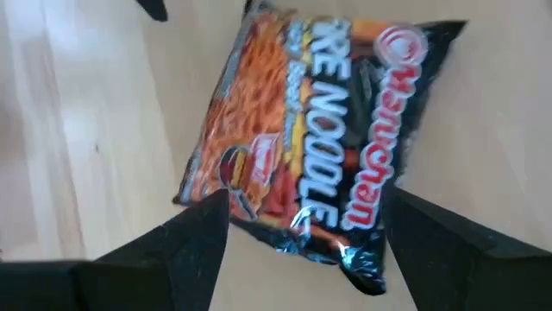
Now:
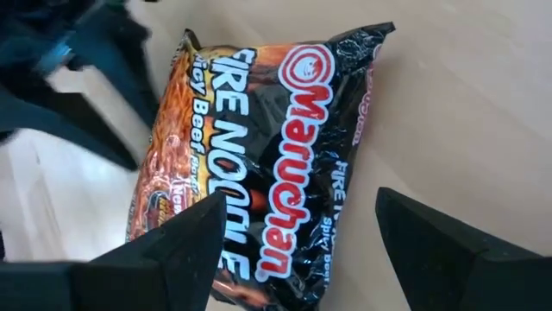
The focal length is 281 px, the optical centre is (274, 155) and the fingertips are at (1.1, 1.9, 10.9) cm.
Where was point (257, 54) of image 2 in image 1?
[352, 26]
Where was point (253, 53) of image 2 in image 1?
[348, 25]
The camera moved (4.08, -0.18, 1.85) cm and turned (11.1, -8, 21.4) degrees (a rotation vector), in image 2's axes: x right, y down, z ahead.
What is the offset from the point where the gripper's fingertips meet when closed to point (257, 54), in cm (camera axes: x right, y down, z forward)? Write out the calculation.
In image 1: (352, 26)
Lens distortion: small
Without the rotation = (352, 26) rotated by (-11.1, 8, -21.4) degrees = (346, 58)
Disparity in x = 346 - 257 = 89 px
Pixels from centre = 346 - 274 = 72 px
Depth = (focal length * move right - pixels from centre * move ahead) / disparity = (281 * 4.08 - 72 * 1.85) / 89 = (1146.48 - 133.2) / 89 = 1013.28 / 89 = 11.4 cm
Right of the camera = (x - centre x) * depth / focal length = (257 - 274) * 11.4 / 281 = -0.7 cm
Down from the camera = (y - centre y) * depth / focal length = (54 - 155) * 11.4 / 281 = -4.1 cm
Offset = (right, down, depth) - fingertips = (-0.7, -4.1, 11.4) - (1.1, 1.9, 10.9) = (-1.8, -6.0, 0.5) cm
Between the fingers? no
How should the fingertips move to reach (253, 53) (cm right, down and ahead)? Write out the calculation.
In image 1: (348, 25)
Lens distortion: small
Without the rotation = (348, 25) rotated by (-11.1, 8, -21.4) degrees = (342, 58)
Disparity in x = 342 - 253 = 89 px
Pixels from centre = 342 - 274 = 68 px
Depth = (focal length * move right - pixels from centre * move ahead) / disparity = (281 * 4.08 - 68 * 1.85) / 89 = (1146.48 - 125.8) / 89 = 1020.68 / 89 = 11.5 cm
Right of the camera = (x - centre x) * depth / focal length = (253 - 274) * 11.5 / 281 = -0.9 cm
Down from the camera = (y - centre y) * depth / focal length = (53 - 155) * 11.5 / 281 = -4.2 cm
Offset = (right, down, depth) - fingertips = (-0.9, -4.2, 11.5) - (1.1, 1.9, 10.9) = (-2.0, -6.1, 0.6) cm
Between the fingers? no
